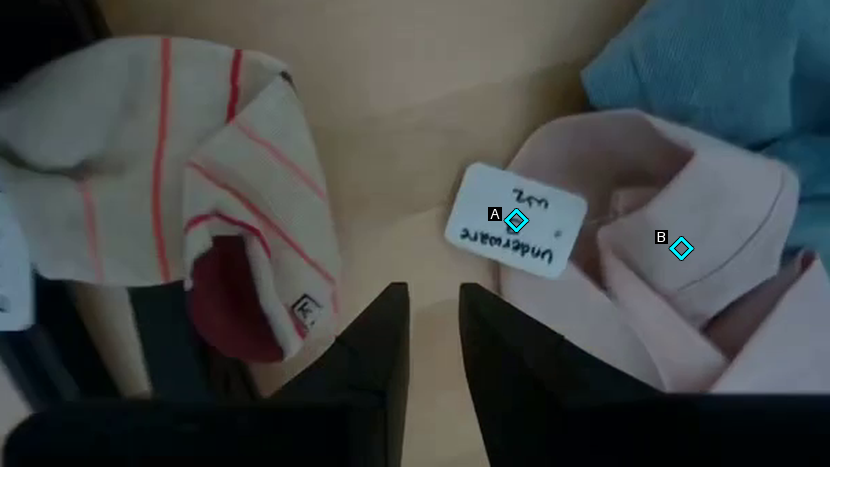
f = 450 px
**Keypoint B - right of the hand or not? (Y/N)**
Y.

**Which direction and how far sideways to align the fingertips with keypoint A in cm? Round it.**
Right 4cm.

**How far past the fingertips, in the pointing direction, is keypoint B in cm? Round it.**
4cm.

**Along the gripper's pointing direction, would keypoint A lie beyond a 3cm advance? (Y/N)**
Y.

